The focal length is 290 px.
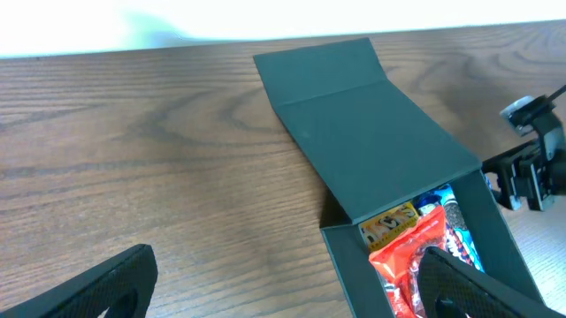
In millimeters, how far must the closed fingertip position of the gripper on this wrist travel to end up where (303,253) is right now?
255

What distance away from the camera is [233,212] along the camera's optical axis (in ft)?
1.068

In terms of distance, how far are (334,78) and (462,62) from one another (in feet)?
0.915

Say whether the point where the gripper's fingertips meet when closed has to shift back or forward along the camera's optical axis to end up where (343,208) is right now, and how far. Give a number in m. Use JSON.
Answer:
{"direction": "forward", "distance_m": 0.189}

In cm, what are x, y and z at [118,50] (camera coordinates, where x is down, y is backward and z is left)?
(-12.9, -33.8, 19.8)

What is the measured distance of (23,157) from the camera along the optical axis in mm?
278

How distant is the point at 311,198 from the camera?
1.178 ft

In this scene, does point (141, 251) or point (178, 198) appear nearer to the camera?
point (141, 251)

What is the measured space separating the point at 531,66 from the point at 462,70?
20.4cm

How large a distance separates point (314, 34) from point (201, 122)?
0.227 metres

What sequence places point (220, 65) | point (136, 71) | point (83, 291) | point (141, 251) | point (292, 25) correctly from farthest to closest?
point (292, 25) → point (220, 65) → point (136, 71) → point (141, 251) → point (83, 291)

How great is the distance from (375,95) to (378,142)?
0.097 m

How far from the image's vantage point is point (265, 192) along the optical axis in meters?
0.343

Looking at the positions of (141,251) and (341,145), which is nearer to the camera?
(141,251)

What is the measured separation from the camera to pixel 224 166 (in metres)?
0.336

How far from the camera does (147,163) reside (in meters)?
0.311

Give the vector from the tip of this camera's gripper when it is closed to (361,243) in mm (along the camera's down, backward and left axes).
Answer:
(49, -186, -75)

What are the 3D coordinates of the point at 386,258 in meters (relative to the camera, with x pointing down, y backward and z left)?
(0.094, -0.272, -0.096)

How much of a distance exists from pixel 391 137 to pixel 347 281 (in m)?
0.182

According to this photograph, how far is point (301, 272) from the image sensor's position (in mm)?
331

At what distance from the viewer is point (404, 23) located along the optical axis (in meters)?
0.492

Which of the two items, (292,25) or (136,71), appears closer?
(136,71)

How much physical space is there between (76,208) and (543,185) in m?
0.514

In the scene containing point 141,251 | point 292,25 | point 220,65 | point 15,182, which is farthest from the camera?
point 292,25

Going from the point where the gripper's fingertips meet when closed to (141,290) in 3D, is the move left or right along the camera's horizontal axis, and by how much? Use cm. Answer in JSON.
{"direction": "left", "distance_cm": 4.3}

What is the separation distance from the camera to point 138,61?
33.8 centimetres

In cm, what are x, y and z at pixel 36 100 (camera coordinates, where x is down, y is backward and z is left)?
(-6.2, -29.5, 25.8)
